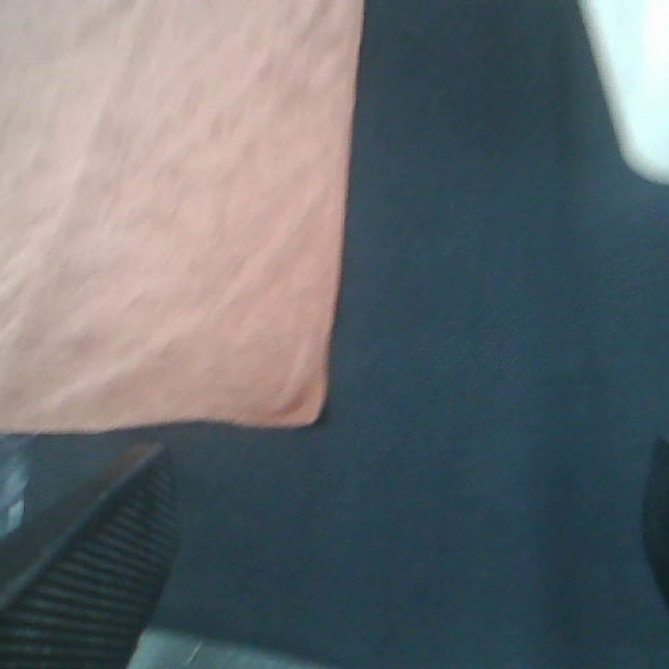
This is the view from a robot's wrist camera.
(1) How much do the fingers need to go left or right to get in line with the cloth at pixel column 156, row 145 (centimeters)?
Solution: Lining my fingers up with the cloth at pixel column 156, row 145 takes a sideways move of 16.0 centimeters left.
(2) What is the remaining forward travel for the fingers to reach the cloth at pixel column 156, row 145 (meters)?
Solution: Counting only the direction the gripper points, the cloth at pixel column 156, row 145 is ahead of the jaw tips by 0.383 meters.
